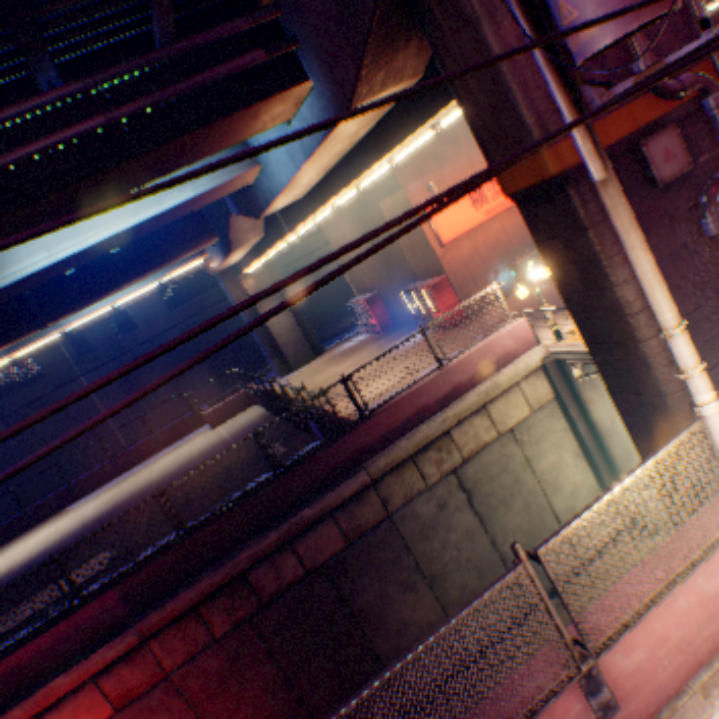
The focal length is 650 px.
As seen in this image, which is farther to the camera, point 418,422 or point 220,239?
point 220,239

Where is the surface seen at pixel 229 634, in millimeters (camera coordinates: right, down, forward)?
(-2924, 6276, 15484)

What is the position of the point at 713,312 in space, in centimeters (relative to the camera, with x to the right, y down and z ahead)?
(461, -62, 810)

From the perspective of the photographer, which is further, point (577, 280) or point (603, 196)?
point (577, 280)

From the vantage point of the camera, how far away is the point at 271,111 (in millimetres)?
11303

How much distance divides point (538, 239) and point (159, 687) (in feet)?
42.3

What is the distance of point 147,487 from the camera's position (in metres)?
28.5

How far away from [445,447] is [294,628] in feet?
18.6

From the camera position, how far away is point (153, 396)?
159 feet

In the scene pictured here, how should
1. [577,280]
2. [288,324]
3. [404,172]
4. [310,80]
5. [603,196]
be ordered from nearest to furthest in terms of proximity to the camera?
[603,196]
[577,280]
[310,80]
[404,172]
[288,324]

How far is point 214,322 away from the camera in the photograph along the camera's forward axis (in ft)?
8.83

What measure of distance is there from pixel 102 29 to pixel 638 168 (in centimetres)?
744

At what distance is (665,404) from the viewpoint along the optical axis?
817 cm

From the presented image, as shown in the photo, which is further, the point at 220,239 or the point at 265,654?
the point at 220,239

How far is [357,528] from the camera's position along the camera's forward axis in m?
16.3

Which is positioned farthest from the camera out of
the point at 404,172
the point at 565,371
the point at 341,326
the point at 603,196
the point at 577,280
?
the point at 341,326

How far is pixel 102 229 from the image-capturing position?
14935 mm

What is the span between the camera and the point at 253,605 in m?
15.6

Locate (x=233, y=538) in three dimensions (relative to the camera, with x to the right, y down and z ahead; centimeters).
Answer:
(-287, 414, 1562)

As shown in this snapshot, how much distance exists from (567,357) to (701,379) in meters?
11.1

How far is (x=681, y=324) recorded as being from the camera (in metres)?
5.73

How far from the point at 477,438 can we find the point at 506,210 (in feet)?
41.2

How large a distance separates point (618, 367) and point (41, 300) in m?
22.3
